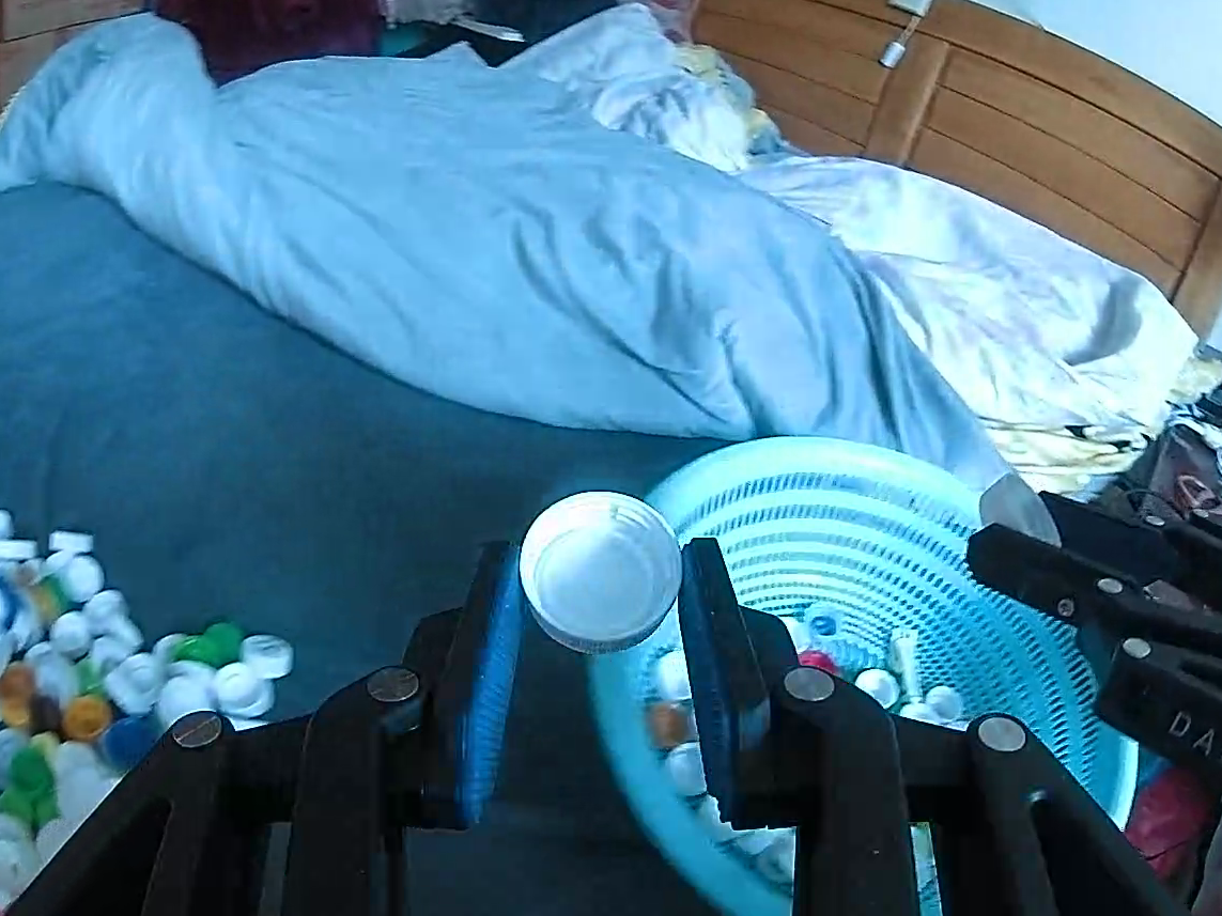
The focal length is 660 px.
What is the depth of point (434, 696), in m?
0.078
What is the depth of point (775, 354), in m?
0.586
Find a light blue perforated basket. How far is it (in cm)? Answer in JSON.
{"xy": [861, 518], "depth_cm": 45.7}
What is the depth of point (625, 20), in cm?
131.7
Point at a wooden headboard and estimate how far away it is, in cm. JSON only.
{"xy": [1021, 112], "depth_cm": 96.7}
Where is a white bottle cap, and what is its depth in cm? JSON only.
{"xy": [599, 574], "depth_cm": 12.0}
